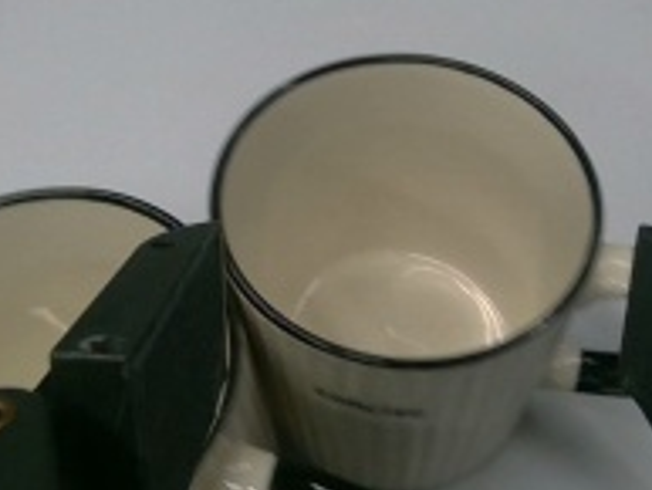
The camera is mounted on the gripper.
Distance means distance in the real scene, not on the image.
Length of the straight line joining the point at [410, 89] and the point at [538, 258]?
5.7 centimeters.
How far from the camera would you say the point at [616, 238] is?
26.4 centimeters.
Depth ordering question: the point at [204, 326] in front of the point at [305, 174] relative to the camera? Return a boolean.
True
the depth at the point at [410, 89]?
18.9 centimeters.
i need the depth for the point at [133, 217]
16.5 centimeters.
Find how much deeper the point at [538, 258] is than the point at [109, 211] in this image.
2.9 centimeters.
